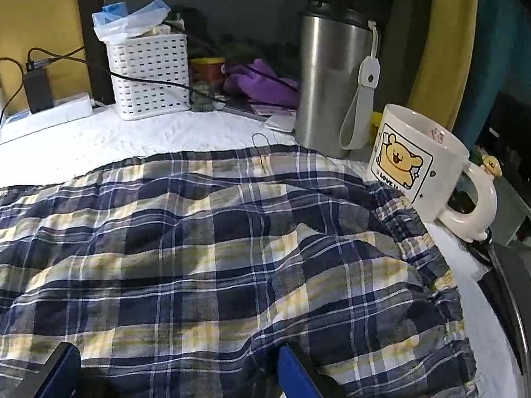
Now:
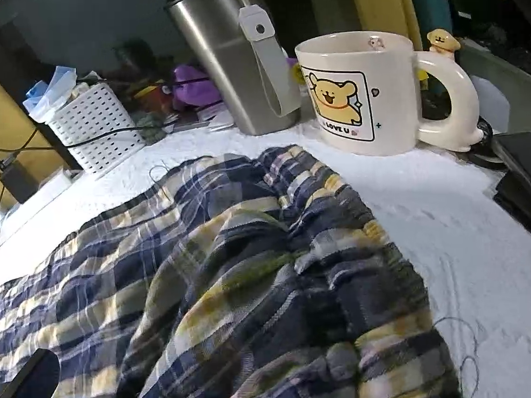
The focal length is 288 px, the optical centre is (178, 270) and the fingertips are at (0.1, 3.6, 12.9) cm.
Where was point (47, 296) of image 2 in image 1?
[96, 218]
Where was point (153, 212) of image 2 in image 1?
[240, 174]
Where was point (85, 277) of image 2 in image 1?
[170, 214]
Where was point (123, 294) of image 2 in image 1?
[224, 247]
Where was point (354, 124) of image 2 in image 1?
[405, 186]
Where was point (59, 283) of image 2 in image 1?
[119, 208]
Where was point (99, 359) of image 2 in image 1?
[194, 310]
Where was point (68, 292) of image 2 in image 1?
[149, 224]
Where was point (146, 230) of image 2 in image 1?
[250, 193]
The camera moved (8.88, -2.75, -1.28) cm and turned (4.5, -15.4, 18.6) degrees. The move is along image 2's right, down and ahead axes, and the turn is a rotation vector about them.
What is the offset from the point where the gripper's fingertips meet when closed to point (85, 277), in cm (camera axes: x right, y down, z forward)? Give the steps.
Match in image 1: (170, 214)
Lens distortion: small
Corrected for the turn = (170, 214) rotated by (-4.5, 15.4, -18.6) degrees = (233, 229)
Parallax in x = 233 - 85 = 148 px
Pixels from centre = 233 - 178 = 55 px
Depth = (focal length * move right - pixels from centre * move ahead) / parallax = (288 * 8.88 - 55 * (-1.28)) / 148 = (2557.44 - (-70.4)) / 148 = 2627.84 / 148 = 17.8 cm
Right of the camera ≈ -6.0 cm
Down from the camera ≈ 0.4 cm
Offset = (right, down, depth) - fingertips = (-6.0, 0.4, 17.8) - (0.1, 3.6, 12.9) = (-6.1, -3.2, 4.9) cm
If I closed now, would that point be between the fingertips? no
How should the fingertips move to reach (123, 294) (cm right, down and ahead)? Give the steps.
Match in image 1: (224, 247)
Lens distortion: small
Corrected for the turn = (224, 247) rotated by (-4.5, 15.4, -18.6) degrees = (300, 241)
Parallax in x = 300 - 123 = 177 px
Pixels from centre = 300 - 178 = 122 px
Depth = (focal length * move right - pixels from centre * move ahead) / parallax = (288 * 8.88 - 122 * (-1.28)) / 177 = (2557.44 - (-156.16)) / 177 = 2713.6 / 177 = 15.3 cm
Right of the camera = (x - centre x) * depth / focal length = (123 - 178) * 15.3 / 288 = -2.9 cm
Down from the camera = (y - centre y) * depth / focal length = (294 - 270) * 15.3 / 288 = 1.3 cm
Offset = (right, down, depth) - fingertips = (-2.9, 1.3, 15.3) - (0.1, 3.6, 12.9) = (-3.0, -2.3, 2.4) cm
If I closed now, would that point be between the fingertips? no
